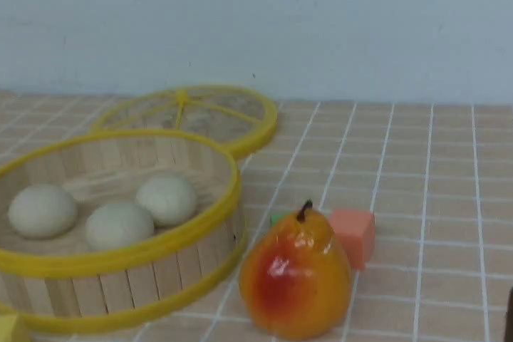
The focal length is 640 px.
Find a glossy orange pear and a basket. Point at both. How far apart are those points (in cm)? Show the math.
Glossy orange pear: pixel (296, 269), depth ~ 42.6 cm
Basket: pixel (77, 291), depth ~ 46.2 cm
Offset in the image plane ~ 15.7 cm
Depth offset = 46.2 - 42.6 = 3.6 cm
Straight-line distance = sqrt(offset in the image plane**2 + depth offset**2) = sqrt(15.7**2 + 3.6**2) = 16.1 cm
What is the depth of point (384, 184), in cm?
64.5
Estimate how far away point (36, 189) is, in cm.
54.3
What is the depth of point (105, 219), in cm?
50.0
